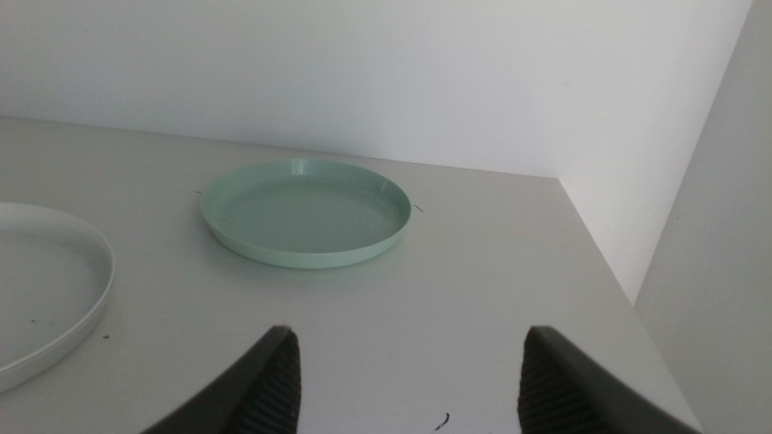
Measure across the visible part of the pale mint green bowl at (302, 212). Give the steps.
Real size: about 17.8 cm
Opposite edges: (203, 213), (409, 213)
Size in the image = 409 - 203 = 206 px
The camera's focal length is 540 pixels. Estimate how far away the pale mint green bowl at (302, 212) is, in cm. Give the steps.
Depth = focal length * real size / size in the image = 540 * 17.8 / 206 = 46.7 cm
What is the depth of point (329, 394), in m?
0.313
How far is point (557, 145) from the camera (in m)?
0.631
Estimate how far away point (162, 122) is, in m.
0.640
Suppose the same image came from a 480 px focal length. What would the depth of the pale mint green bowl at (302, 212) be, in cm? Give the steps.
Depth = focal length * real size / size in the image = 480 * 17.8 / 206 = 41.5 cm
